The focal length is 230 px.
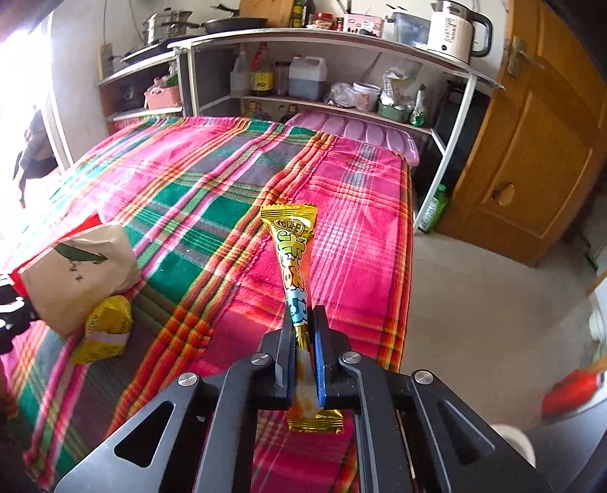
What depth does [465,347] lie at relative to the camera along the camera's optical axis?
61.8cm

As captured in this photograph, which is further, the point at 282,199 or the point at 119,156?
the point at 119,156

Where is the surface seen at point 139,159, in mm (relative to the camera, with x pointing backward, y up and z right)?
(-259, 140, -238)

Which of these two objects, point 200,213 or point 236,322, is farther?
point 200,213

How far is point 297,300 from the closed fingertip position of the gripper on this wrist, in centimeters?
2.9

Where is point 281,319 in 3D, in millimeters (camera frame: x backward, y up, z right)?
(-134, -38, -12)

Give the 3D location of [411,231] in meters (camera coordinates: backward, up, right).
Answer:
(-0.199, 0.023, 0.102)

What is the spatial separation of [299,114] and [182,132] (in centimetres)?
75.3

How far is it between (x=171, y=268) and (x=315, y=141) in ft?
0.783

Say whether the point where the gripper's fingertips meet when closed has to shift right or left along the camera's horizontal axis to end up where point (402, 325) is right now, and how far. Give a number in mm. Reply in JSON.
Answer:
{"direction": "right", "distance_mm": 64}

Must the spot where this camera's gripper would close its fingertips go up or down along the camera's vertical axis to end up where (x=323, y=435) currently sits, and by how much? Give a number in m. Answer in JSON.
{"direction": "down", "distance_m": 0.056}

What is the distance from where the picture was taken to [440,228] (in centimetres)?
92.3

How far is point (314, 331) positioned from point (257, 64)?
113.2 cm

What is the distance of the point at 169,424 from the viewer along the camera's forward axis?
0.042m

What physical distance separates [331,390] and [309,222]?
95mm

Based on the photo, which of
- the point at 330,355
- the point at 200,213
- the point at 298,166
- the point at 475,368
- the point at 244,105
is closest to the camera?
the point at 330,355

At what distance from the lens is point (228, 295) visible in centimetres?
14.1

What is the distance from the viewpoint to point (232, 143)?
11.11 inches

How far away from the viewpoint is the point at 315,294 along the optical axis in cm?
14.7

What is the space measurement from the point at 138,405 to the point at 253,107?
4.091ft

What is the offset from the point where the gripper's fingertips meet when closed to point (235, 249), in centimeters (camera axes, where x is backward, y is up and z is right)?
(-3.6, 4.1, -4.9)

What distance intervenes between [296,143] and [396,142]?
2.320 ft

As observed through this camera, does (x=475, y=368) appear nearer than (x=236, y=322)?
No

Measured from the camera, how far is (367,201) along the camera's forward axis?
8.31 inches

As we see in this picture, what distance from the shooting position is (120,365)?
0.100 metres

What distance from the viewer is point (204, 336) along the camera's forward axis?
0.399 ft

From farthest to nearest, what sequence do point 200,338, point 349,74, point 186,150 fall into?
point 349,74 > point 186,150 > point 200,338
